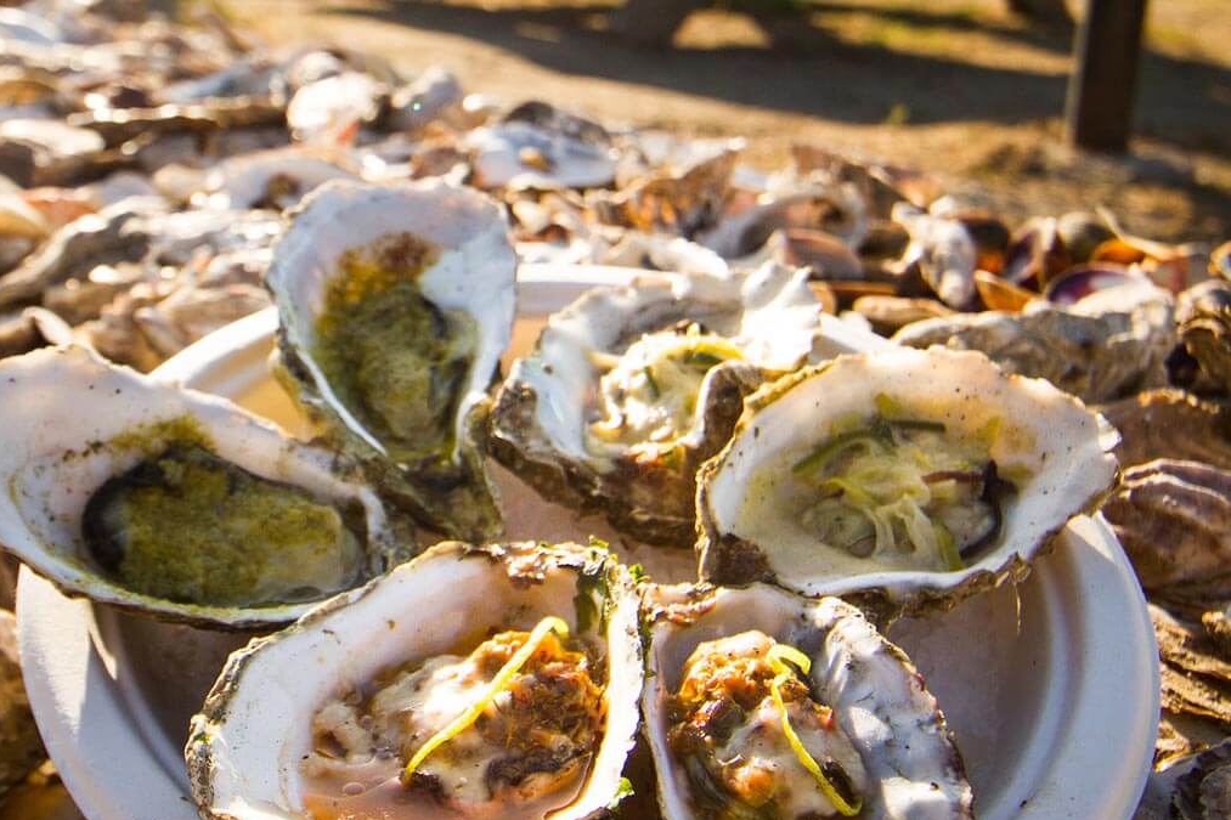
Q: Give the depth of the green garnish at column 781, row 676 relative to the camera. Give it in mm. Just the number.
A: 298
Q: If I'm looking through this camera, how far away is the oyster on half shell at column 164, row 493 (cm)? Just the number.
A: 36.4
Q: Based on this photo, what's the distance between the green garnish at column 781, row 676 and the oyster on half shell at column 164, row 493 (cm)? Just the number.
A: 14.1
